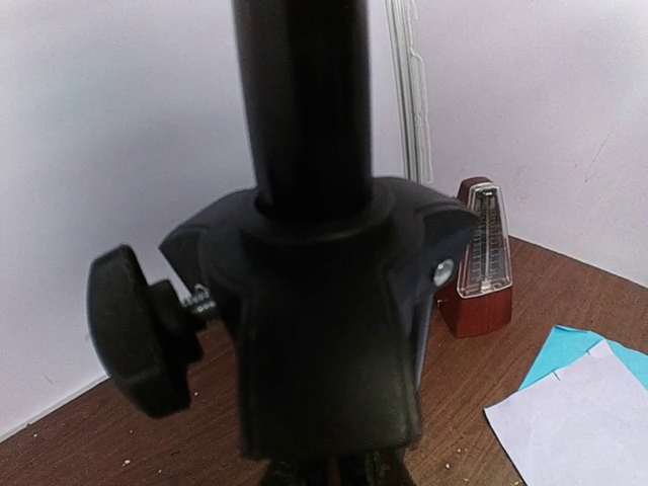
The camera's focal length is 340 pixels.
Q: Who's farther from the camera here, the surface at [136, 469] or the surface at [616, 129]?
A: surface at [616, 129]
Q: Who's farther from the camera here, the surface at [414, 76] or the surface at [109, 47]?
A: surface at [414, 76]
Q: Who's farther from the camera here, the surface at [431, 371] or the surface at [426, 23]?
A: surface at [426, 23]
